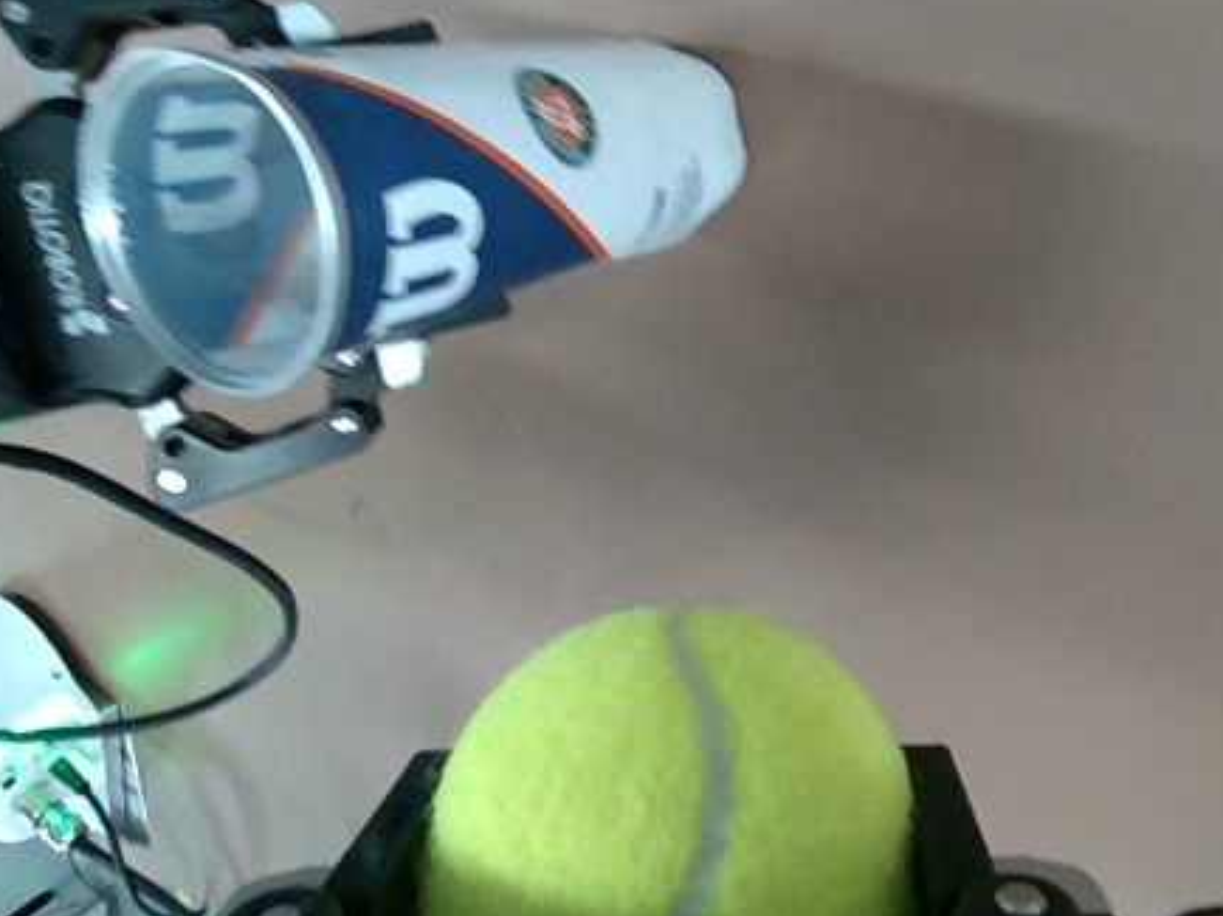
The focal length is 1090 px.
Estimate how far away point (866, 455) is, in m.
0.422
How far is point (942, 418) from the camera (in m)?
0.400
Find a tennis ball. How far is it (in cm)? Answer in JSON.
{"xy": [669, 869], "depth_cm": 11.2}
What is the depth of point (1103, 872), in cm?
43.6
